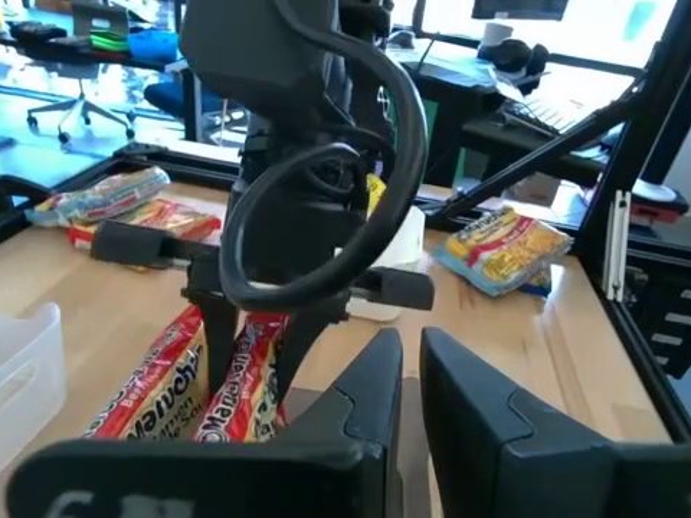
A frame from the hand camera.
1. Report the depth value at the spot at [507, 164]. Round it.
40 inches
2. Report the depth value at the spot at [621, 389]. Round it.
18 inches
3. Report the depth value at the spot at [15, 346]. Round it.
14 inches
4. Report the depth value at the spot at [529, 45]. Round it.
46 inches
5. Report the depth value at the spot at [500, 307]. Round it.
22 inches
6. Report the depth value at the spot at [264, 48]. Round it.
7 inches
